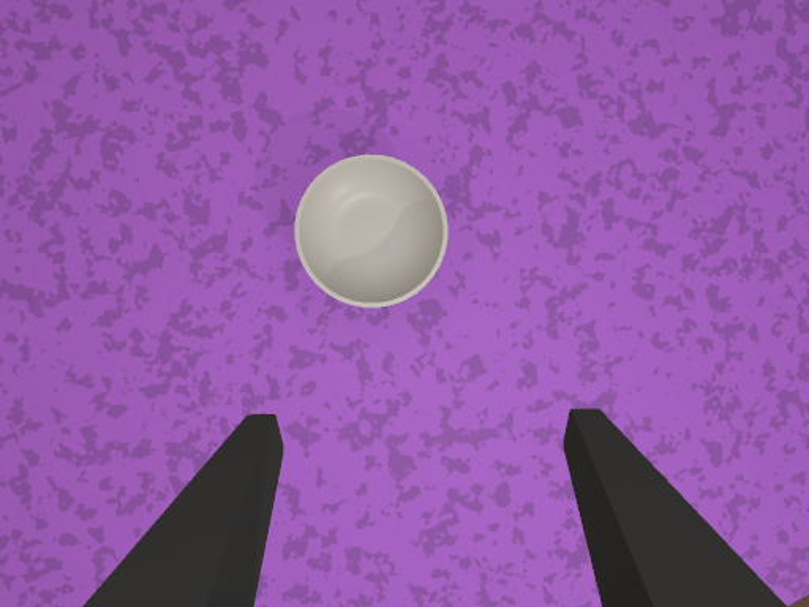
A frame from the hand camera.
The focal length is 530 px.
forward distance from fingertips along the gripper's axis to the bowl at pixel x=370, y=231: 9.4 inches.
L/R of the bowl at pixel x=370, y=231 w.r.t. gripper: Left.
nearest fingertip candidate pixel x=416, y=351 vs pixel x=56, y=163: Pixel x=416, y=351.
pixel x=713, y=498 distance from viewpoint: 14.8 inches.
